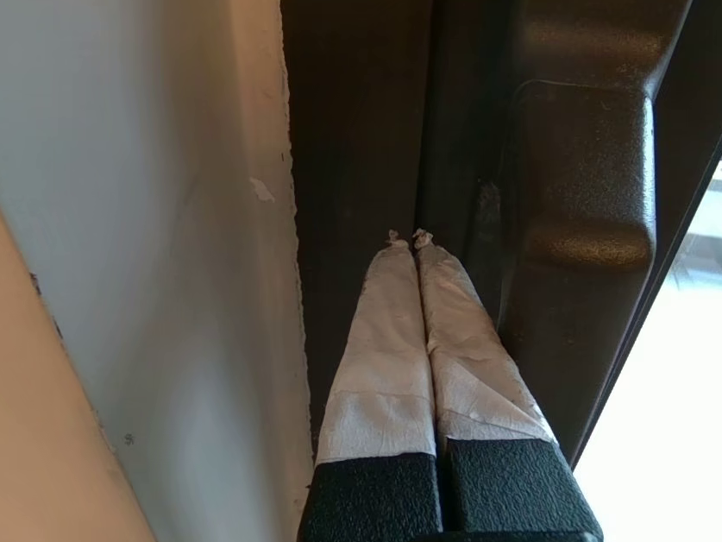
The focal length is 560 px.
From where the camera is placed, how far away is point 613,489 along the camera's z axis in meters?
1.182

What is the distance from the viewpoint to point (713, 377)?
138.4 cm

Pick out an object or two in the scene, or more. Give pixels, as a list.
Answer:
- narrow dark handle [579, 181]

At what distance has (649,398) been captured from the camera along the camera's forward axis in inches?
53.01

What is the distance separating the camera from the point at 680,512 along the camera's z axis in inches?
44.86

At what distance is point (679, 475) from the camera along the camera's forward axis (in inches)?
47.14
